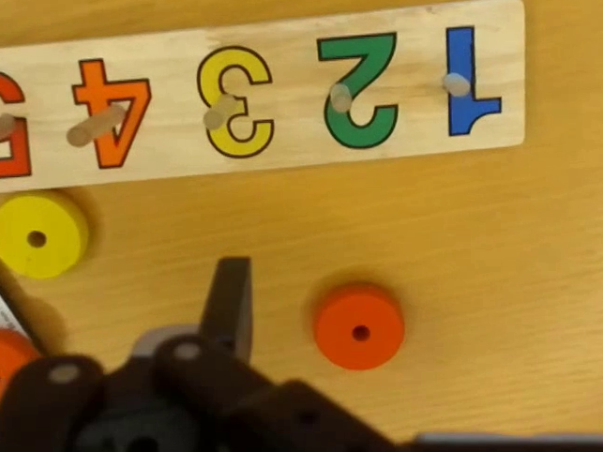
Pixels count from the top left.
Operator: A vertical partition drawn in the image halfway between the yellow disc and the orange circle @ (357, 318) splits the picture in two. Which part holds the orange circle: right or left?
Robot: right
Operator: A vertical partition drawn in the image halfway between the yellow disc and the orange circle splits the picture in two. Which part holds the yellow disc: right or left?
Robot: left
